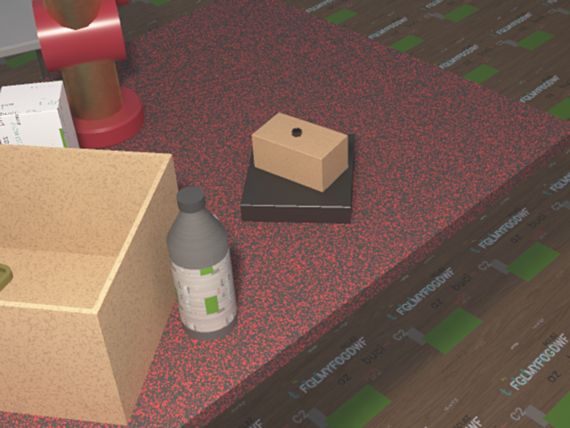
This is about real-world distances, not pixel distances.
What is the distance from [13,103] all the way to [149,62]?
0.48m

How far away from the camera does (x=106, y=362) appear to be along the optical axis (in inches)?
33.64

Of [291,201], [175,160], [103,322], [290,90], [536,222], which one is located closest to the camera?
[103,322]

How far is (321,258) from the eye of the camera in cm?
110.6

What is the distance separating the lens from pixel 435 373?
6.465 ft

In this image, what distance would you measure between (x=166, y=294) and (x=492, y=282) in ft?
4.42

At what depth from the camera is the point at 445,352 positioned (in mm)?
2016

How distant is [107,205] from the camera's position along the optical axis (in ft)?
3.51

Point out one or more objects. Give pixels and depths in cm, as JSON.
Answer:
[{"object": "bottle", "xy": [201, 268], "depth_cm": 93.4}]

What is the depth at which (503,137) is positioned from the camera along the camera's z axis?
50.81 inches

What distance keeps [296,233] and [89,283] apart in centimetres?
27.6

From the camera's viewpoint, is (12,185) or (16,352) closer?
(16,352)

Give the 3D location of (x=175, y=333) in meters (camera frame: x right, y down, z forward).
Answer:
(-0.130, 0.141, 1.018)

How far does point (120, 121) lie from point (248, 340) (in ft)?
1.56

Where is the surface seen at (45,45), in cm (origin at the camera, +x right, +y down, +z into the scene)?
(-33.8, -23.9, 121.7)

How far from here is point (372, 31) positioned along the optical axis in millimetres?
3257

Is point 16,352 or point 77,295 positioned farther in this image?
point 77,295

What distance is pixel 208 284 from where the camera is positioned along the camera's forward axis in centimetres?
95.0
